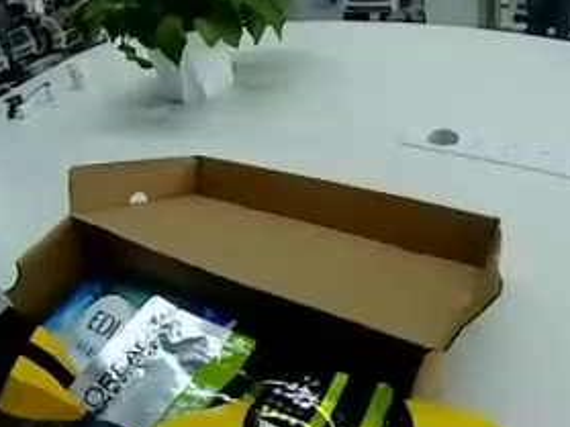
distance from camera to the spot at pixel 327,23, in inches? Estimated at 43.0 in.
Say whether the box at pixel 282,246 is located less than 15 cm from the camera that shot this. no
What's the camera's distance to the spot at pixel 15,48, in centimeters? 502.5 cm, roughly.
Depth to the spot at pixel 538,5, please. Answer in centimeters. I'd estimate 213.0 cm.
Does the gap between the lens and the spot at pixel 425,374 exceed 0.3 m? no
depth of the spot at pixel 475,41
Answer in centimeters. About 79.9 cm.
